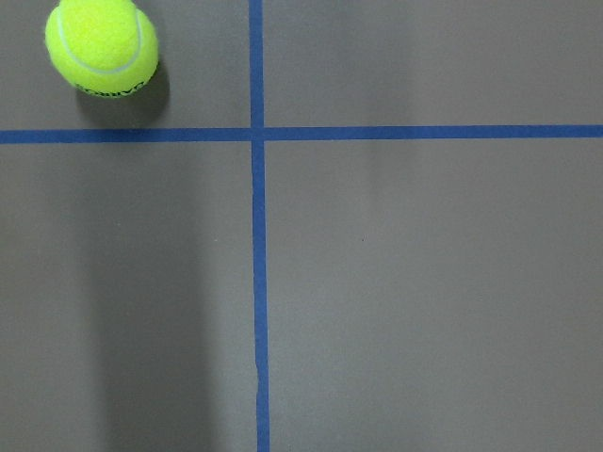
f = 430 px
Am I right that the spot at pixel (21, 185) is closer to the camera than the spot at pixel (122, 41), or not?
no
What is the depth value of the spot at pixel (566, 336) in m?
I'd estimate 0.359 m.
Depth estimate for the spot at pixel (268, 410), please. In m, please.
Estimated at 0.350 m.
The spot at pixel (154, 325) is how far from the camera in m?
0.340 m, roughly.
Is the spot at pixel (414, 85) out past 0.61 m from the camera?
no
